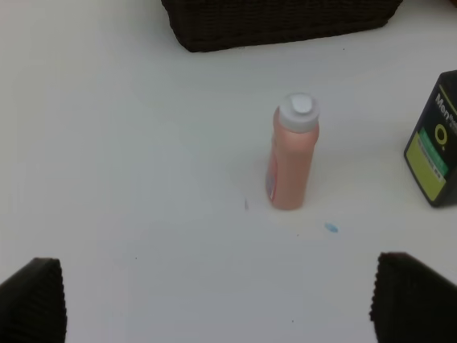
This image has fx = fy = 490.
Estimate the white cap at <298, 113>'s real width, not how big it looks in the image. Tell me briefly.
Maybe 2.7 centimetres.
What's farther from the viewpoint: the dark brown-green woven wicker basket at <280, 13> or the white cap at <298, 113>? Answer in a sentence.
The dark brown-green woven wicker basket, it's more distant.
Along the viewing direction, how far away is the black rectangular pump bottle at <434, 150>? Answer in a sentence.
It's 39.1 centimetres away.
Camera-to-white bench at <63, 117> range? Tell me briefly.
Roughly 50.6 centimetres from the viewpoint.
